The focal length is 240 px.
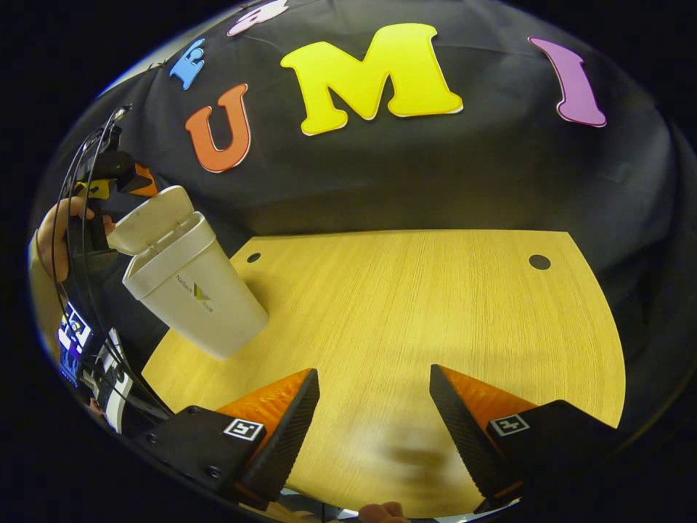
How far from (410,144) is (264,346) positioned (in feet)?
1.798

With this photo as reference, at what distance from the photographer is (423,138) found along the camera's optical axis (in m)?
0.392

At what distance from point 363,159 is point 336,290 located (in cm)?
33.4

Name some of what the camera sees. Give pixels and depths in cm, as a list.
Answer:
- bin [197, 290]: 34.7 cm

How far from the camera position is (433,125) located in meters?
0.364

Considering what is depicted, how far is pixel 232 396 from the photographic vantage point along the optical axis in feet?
1.097

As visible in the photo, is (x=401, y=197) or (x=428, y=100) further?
(x=401, y=197)

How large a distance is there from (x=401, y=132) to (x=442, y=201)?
0.205m

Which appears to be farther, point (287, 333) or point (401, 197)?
point (401, 197)

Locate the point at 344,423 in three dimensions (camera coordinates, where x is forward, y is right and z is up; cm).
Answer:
(25.9, -1.4, -26.2)

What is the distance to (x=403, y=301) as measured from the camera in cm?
42.6

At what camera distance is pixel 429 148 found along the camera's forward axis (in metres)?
0.406

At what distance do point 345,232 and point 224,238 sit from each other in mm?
518

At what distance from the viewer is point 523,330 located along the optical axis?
0.935 ft

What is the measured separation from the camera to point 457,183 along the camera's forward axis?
44.5cm

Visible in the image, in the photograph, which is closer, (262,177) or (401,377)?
(401,377)

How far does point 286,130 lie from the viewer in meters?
0.470

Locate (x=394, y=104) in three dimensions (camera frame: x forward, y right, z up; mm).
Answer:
(356, 79, 351)
